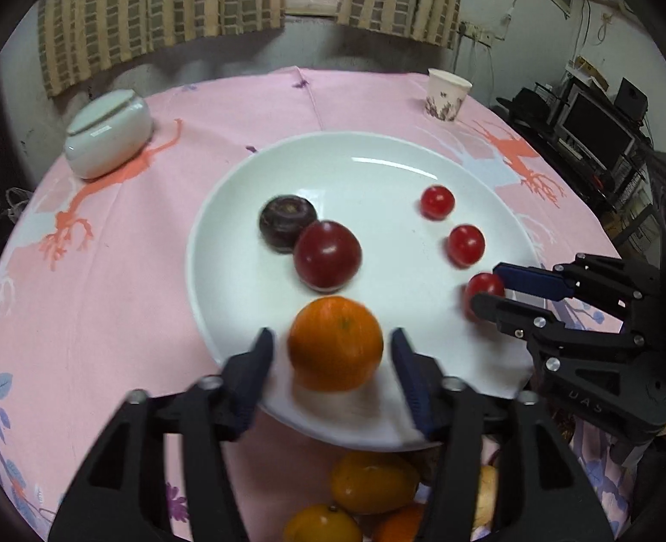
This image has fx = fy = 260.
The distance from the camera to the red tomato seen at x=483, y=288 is 14 centimeters.
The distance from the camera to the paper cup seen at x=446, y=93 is 30 centimeters.
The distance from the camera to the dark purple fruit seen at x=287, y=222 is 17 centimeters.
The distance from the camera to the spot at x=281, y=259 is 18 centimeters.
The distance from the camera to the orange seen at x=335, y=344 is 10 centimeters.
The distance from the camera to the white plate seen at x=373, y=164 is 23 centimeters.
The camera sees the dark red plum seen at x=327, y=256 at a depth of 14 centimeters.
